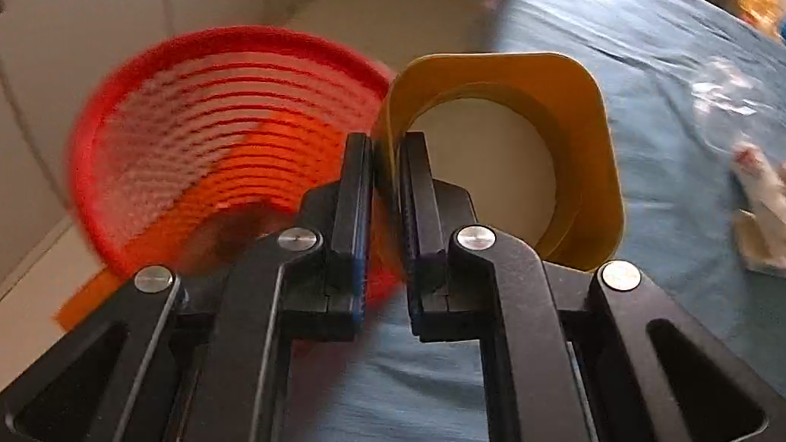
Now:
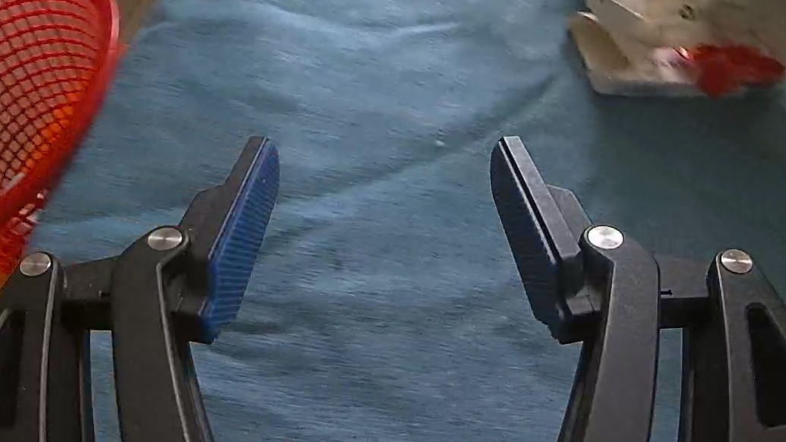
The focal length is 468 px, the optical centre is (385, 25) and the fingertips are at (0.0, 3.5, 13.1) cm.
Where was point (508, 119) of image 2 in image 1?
[699, 279]
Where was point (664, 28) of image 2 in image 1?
out of view
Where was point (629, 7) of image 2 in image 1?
[780, 217]
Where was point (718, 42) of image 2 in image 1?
out of view
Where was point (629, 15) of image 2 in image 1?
[780, 222]
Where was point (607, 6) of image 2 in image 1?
[765, 212]
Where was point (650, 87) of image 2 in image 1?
[777, 270]
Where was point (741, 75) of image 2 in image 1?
out of view
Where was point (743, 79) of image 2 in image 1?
out of view
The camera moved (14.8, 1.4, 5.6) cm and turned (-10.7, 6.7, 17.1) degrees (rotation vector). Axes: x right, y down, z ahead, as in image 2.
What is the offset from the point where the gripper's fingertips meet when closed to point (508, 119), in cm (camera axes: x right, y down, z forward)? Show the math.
In image 1: (699, 279)
Lens distortion: too large to triangulate
Depth by eye ≈ 19.7 cm
Right of the camera ≈ 5.4 cm
Down from the camera ≈ 4.1 cm
Offset = (right, down, depth) - fingertips = (5.4, 4.1, 19.7) - (0.0, 3.5, 13.1) = (5.4, 0.6, 6.6) cm
Is that point where the fingertips would close? no
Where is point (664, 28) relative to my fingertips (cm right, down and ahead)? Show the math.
In image 1: out of view, so can't triangulate
Depth by eye ≈ 18.3 cm
Right of the camera ≈ 12.5 cm
Down from the camera ≈ 0.1 cm
Offset = (right, down, depth) - fingertips = (12.5, 0.1, 18.3) - (0.0, 3.5, 13.1) = (12.5, -3.4, 5.2) cm
Is that point where the fingertips would close? no
